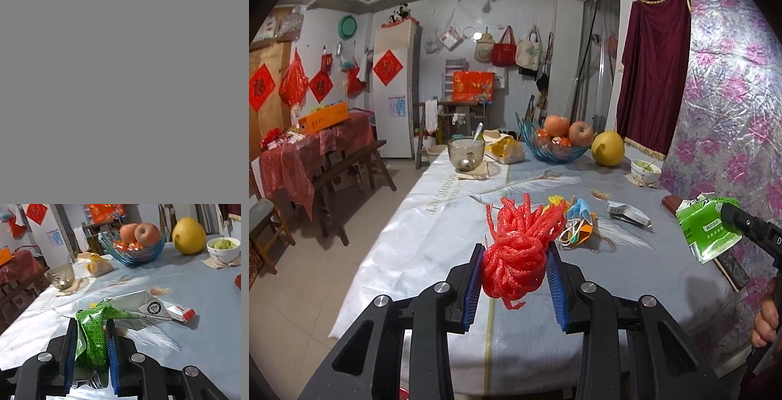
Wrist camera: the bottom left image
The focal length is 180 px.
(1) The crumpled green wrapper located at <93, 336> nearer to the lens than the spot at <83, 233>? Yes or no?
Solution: Yes
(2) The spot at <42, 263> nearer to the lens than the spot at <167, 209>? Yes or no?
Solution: No
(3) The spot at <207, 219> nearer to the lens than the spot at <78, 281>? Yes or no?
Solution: No
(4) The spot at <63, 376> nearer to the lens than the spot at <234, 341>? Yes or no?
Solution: Yes
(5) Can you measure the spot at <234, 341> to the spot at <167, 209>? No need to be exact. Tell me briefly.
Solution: ~2.3 m
